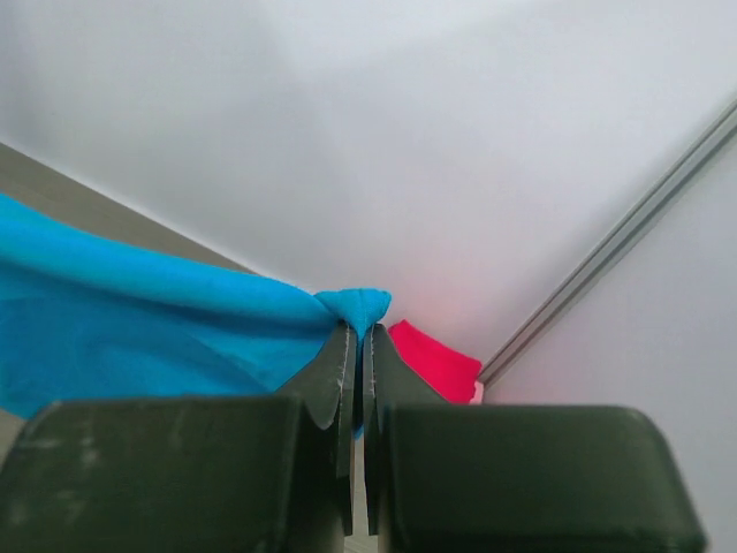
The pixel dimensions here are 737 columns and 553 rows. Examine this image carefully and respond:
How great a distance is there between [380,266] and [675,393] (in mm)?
510

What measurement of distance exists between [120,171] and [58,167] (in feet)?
0.49

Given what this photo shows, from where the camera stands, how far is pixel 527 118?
651mm

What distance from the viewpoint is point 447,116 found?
2.223ft

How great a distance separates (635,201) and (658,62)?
0.19 m

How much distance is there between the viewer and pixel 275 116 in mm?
742

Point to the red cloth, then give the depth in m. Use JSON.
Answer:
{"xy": [432, 357], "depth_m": 0.840}

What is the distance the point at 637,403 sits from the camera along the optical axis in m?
0.52

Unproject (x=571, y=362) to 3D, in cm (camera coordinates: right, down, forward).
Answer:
(30.9, 13.2, 68.8)

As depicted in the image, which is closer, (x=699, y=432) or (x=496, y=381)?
(x=699, y=432)

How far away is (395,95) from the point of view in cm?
67.8

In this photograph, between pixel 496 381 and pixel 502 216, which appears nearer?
pixel 502 216

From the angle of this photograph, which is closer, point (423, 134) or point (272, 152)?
point (423, 134)

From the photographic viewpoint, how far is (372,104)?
69.4 cm

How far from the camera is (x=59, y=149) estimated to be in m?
0.88

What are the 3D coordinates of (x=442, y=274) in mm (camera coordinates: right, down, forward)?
(134, -3, 833)

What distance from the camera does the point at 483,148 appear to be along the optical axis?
69.0cm

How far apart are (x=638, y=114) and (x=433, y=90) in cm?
28.4
